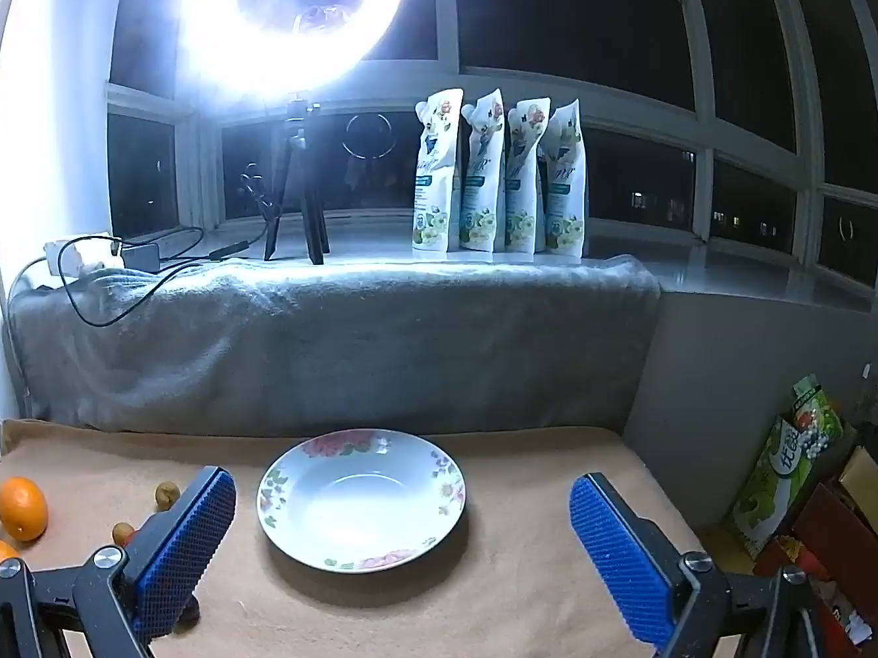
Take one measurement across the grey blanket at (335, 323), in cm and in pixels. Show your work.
Real span ≈ 16.8 cm
Opposite edges: (335, 265), (336, 428)
Span in pixels = √((336 - 335)² + (428 - 265)²) = 163 px
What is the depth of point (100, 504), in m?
0.329
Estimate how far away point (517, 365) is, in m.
0.398
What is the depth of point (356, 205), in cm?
107.4
